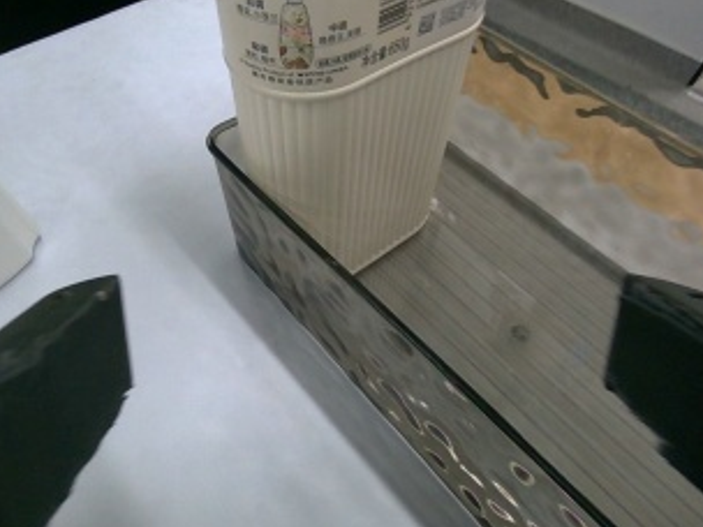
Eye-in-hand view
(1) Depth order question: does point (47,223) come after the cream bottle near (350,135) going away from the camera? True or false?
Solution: True.
